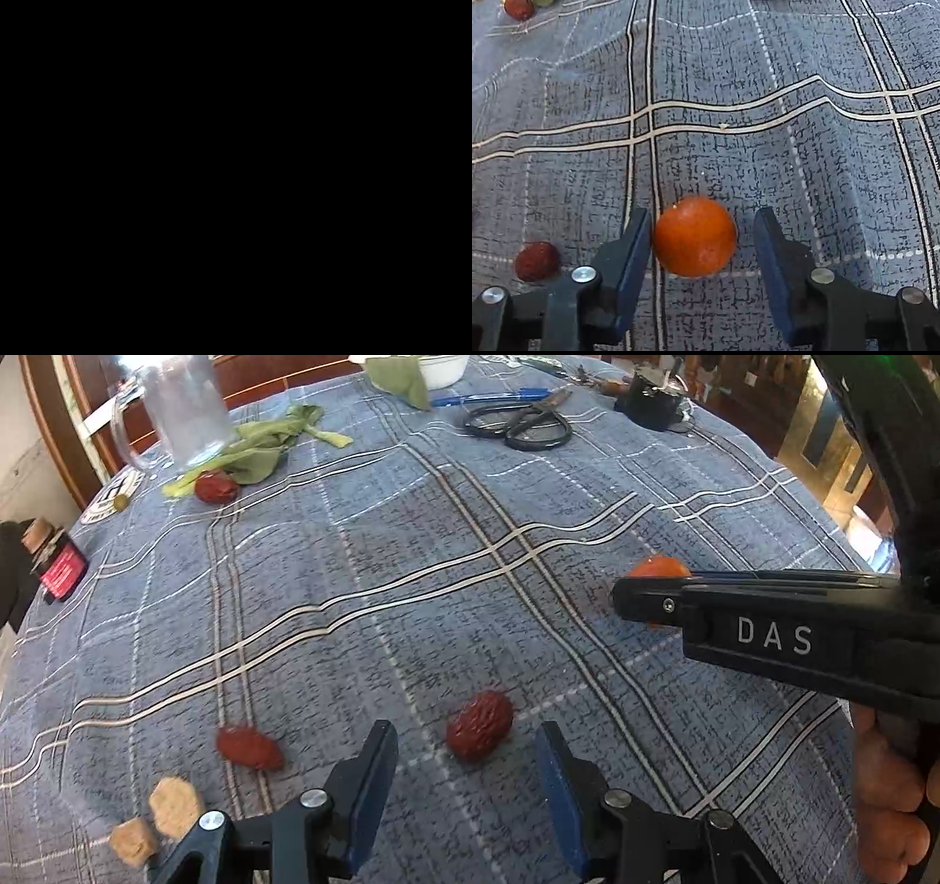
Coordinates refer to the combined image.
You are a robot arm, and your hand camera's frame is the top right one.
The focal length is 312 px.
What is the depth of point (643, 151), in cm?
16.2
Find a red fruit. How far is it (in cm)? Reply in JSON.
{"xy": [518, 5], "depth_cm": 27.2}
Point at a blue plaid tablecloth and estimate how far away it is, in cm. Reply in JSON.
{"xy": [856, 134], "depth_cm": 14.0}
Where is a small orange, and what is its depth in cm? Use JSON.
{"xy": [694, 236], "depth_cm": 10.9}
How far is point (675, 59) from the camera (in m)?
0.18
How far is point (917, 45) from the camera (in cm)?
15.7
